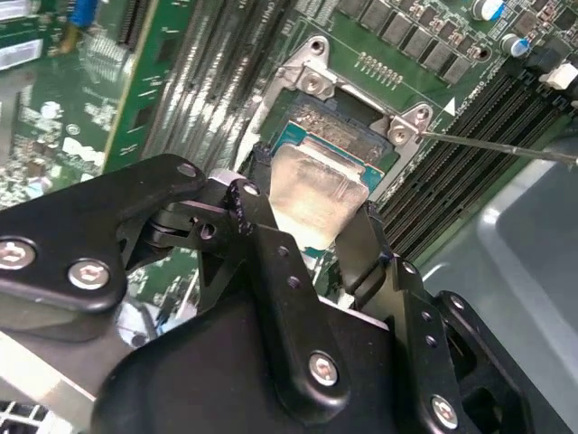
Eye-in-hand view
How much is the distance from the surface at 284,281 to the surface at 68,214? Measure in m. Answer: roughly 0.045 m
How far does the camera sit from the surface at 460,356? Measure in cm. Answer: roughly 10.1 cm
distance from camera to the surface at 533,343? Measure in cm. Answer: roughly 14.0 cm
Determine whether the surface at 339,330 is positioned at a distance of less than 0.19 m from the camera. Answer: yes
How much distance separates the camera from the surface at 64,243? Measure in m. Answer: roughly 0.063 m
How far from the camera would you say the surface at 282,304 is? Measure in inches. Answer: roughly 2.8 in
